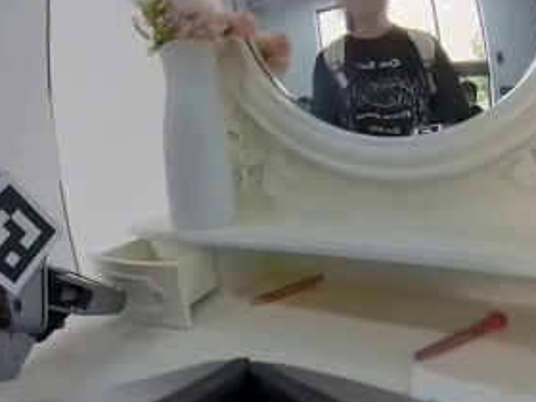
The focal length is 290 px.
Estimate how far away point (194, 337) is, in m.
0.285
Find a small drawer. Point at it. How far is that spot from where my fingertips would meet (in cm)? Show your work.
Where the fingertips would meet: pixel (244, 360), depth ≈ 10.7 cm
Small drawer: pixel (165, 278), depth ≈ 29.1 cm
Forward = object depth − fingertip depth = 29.1 − 10.7 = 18.4 cm
Right of the fingertips ≈ -9.4 cm
Down from the fingertips ≈ 0.3 cm
Total distance = √(forward² + right² + down²) = √(18.4² + (-9.4)² + 0.3²) = 20.7 cm
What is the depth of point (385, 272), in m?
0.339
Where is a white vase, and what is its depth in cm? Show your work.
Position in the image: (196, 121)
Opposite edges: (163, 137), (226, 130)
Span in the image = √((226 − 163)² + (137 − 130)²) = 63 px
Physical span ≈ 7.9 cm
Depth = focal length × physical span / span in the image = 290 × 7.9 / 63 = 36.4 cm
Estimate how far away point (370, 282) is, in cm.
35.2
